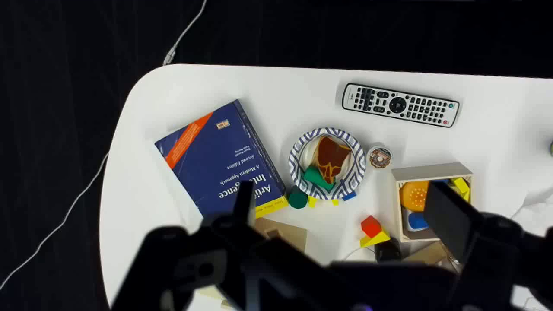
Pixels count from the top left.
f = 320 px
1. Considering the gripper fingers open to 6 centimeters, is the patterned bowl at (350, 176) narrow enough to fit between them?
no
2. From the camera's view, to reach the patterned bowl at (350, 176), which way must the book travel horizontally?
right
